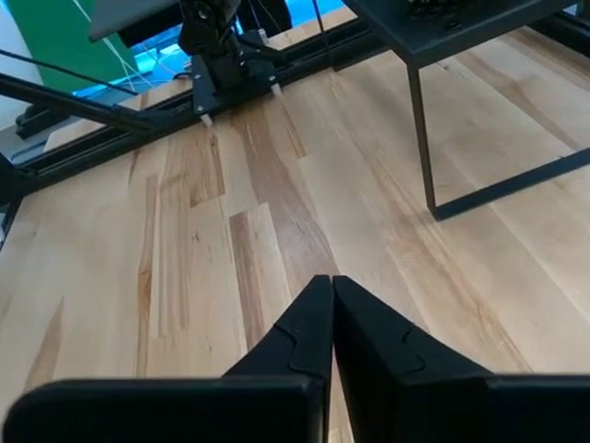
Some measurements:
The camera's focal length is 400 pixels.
Tell me whether point (x=387, y=346) is closer to the camera than point (x=252, y=179).
A: Yes
B: No
A

If you measured straight from point (x=252, y=179) to point (x=392, y=220) with a ruler, what would you get?
A: 17.6 cm
B: 9.0 cm
A

Is the distance from the camera to point (x=47, y=167) smaller than the distance from the camera to point (x=33, y=25)?
A: Yes
B: No
A

From the camera's point of view, is point (x=229, y=342) or point (x=494, y=355) farther away?
A: point (x=494, y=355)
B: point (x=229, y=342)
B

the depth at point (x=392, y=220)?
A: 35.0 cm
B: 24.0 cm
C: 16.4 cm
D: 11.2 cm
A

